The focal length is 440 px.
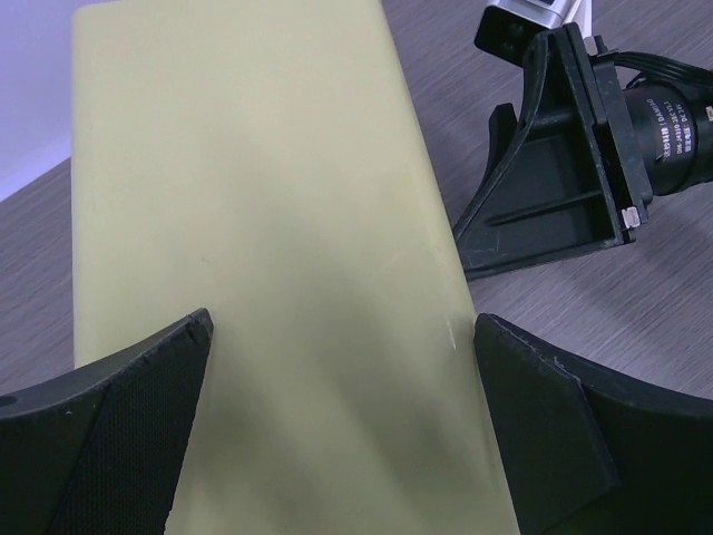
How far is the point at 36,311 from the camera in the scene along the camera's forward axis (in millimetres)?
382

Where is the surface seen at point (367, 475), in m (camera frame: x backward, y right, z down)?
(-0.140, 0.003, 0.066)

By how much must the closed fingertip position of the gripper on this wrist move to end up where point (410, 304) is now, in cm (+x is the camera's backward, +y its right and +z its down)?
(-0.4, 2.2, -0.6)

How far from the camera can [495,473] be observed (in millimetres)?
138

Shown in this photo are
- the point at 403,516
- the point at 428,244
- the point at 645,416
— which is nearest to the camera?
the point at 645,416

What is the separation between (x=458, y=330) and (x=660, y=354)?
24.7cm

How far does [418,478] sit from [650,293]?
0.28m

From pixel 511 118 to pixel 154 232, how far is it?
0.666 feet

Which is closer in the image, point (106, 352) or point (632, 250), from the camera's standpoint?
point (106, 352)

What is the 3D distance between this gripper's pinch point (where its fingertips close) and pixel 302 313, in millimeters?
17

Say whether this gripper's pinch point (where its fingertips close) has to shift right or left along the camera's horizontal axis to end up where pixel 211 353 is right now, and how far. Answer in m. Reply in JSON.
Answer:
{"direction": "left", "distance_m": 0.048}

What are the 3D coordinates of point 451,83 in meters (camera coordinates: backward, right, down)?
(-0.394, 0.085, -0.169)

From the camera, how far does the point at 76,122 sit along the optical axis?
0.599 ft

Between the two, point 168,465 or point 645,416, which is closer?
point 645,416

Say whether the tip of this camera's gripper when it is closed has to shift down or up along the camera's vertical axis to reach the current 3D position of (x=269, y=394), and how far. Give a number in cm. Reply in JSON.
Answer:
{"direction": "down", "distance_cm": 2.3}

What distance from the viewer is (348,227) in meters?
0.16

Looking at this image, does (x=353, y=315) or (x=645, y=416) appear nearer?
(x=645, y=416)

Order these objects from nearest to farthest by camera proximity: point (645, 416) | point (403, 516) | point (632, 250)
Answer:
point (645, 416)
point (403, 516)
point (632, 250)

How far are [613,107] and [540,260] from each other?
2.94 inches

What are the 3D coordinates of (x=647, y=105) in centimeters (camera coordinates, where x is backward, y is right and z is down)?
(-20.4, 13.7, -7.8)

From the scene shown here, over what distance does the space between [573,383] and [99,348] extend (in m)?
0.15

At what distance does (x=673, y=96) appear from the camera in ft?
0.67

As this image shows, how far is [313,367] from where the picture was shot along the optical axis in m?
0.15

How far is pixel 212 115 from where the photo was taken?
0.590 feet

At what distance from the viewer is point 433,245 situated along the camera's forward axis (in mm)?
161

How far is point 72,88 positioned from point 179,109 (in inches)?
2.10

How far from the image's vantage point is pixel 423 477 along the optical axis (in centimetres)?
13.9
